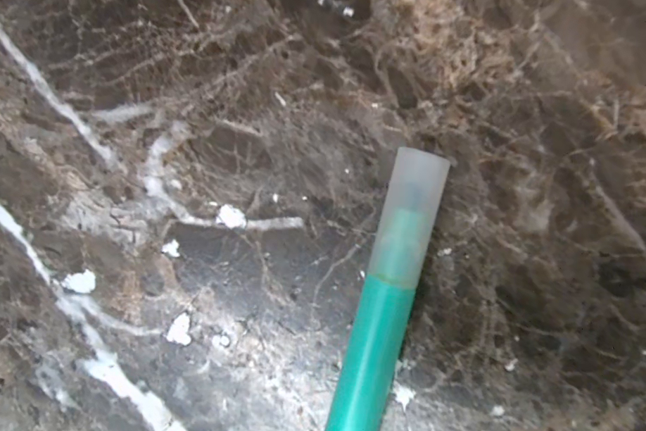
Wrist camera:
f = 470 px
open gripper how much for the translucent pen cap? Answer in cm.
1.5
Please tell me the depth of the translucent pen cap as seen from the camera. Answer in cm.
13.1
